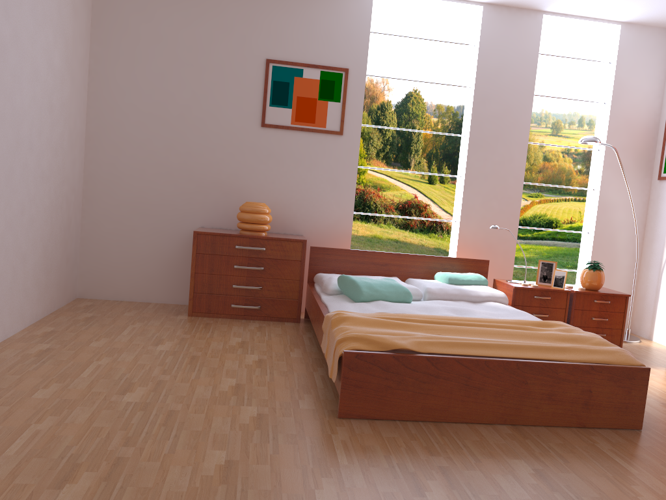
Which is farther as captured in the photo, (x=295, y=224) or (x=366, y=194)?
(x=366, y=194)

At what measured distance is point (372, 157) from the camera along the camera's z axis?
6722mm

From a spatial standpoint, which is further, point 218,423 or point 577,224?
point 577,224

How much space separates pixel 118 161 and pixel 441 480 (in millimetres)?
3452

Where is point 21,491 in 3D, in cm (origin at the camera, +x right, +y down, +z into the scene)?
(-92, 71, 170)

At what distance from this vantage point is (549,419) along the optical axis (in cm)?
261

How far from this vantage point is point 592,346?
2.88 m

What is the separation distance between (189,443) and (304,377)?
3.14 feet

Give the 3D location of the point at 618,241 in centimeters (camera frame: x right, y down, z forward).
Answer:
(245, -7, 495)

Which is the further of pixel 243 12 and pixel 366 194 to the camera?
pixel 366 194

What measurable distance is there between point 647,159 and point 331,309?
3305 millimetres

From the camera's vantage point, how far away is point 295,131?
4.53 metres

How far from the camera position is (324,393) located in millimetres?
2786

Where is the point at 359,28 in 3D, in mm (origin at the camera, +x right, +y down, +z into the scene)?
(211, -1732, 4510)

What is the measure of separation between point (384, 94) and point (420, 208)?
1.39 metres

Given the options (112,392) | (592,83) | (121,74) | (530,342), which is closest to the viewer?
(112,392)

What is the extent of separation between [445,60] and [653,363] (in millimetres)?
4123

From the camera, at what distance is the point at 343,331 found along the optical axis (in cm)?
276

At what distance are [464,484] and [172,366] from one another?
1.64 m

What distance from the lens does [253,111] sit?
14.7 feet

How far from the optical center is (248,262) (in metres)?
4.18

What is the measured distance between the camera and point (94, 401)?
2.43 meters

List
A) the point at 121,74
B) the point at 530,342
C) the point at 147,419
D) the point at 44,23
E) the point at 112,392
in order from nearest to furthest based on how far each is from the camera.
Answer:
the point at 147,419, the point at 112,392, the point at 530,342, the point at 44,23, the point at 121,74
